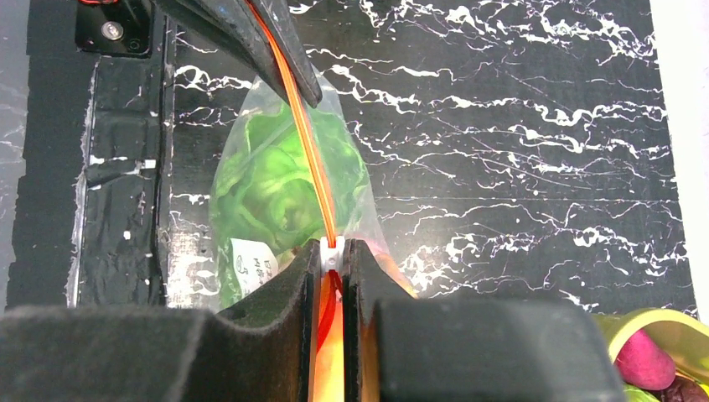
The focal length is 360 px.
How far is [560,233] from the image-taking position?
18.90 inches

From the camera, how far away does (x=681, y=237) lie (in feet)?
1.74

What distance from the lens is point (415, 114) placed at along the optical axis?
45.4cm

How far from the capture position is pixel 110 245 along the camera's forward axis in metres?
0.36

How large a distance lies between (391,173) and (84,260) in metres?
0.33

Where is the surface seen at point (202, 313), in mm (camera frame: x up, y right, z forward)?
(-10, -14, 33)

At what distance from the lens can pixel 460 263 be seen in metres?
0.44

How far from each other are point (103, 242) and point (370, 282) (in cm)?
36.2

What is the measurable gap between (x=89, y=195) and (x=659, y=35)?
82.3 cm

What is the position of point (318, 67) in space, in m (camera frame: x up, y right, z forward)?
(0.159, -0.042, 0.434)

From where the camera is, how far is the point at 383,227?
1.386ft

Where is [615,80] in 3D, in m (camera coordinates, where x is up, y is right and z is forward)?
(0.182, 0.394, 0.543)

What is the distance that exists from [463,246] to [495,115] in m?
0.18

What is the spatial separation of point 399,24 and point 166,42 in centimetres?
27.8

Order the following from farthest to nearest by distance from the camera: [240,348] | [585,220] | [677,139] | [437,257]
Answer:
[677,139] → [585,220] → [437,257] → [240,348]

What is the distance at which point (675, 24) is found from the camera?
22.58 inches

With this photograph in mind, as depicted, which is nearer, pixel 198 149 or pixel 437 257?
pixel 198 149

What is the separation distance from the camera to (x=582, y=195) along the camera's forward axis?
497mm

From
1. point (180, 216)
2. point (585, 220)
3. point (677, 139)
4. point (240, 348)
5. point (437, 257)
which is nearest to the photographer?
point (240, 348)

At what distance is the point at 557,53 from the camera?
1.716 feet

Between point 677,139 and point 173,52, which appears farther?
point 677,139

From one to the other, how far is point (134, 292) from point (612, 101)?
67.1 cm
